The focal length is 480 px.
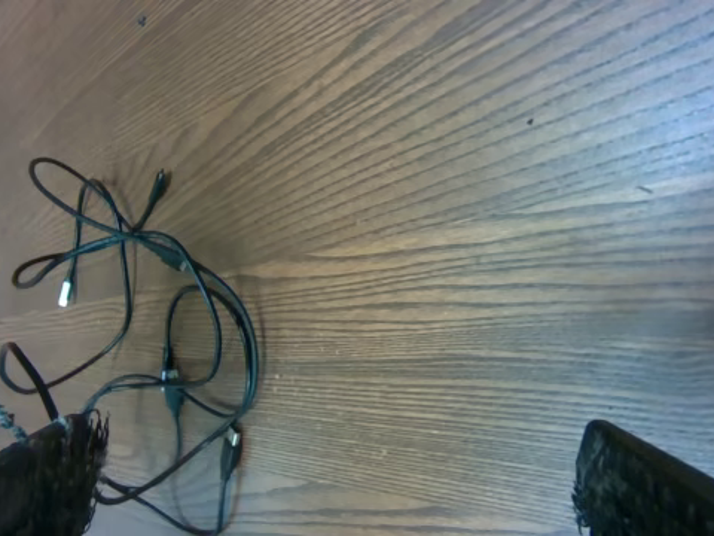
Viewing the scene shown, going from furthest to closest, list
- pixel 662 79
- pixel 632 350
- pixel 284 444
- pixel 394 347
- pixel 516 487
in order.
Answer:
pixel 284 444 → pixel 394 347 → pixel 516 487 → pixel 632 350 → pixel 662 79

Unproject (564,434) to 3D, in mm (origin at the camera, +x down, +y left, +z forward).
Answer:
(83, -103, 242)

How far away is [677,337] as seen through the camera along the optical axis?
20.9 cm

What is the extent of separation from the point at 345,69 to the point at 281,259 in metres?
0.133

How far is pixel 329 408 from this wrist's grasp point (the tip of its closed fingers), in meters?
0.247

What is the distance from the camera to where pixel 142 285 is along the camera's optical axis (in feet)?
1.496

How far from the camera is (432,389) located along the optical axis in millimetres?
283

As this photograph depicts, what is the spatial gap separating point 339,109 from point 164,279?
0.239m

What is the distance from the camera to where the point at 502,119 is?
23.9 centimetres

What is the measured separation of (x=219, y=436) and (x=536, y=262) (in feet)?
1.019

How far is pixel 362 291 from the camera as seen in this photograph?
0.303 metres

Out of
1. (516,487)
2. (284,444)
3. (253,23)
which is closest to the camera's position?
(516,487)

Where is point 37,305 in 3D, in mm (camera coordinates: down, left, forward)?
(50, 417, 616)

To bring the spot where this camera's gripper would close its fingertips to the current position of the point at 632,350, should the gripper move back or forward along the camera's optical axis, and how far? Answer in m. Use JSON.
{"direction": "forward", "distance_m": 0.124}

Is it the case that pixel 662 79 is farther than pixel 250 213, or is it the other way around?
pixel 250 213

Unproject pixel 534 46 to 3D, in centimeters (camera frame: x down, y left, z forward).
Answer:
(-10.3, -8.3, 22.5)

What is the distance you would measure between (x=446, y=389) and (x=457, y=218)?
3.85 inches

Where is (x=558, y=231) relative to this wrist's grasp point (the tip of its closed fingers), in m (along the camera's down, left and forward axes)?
(-0.052, -0.098, 0.136)

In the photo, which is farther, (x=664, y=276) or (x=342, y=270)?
(x=342, y=270)

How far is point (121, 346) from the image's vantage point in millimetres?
496

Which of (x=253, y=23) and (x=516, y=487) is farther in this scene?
(x=253, y=23)

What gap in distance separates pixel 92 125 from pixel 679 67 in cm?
48.6

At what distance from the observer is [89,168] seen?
0.486 m

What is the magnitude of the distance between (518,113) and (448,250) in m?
0.077

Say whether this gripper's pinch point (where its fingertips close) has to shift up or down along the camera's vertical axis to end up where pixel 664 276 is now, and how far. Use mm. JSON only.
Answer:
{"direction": "up", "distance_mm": 31}

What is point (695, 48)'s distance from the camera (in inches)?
7.54

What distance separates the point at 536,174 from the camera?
233 mm
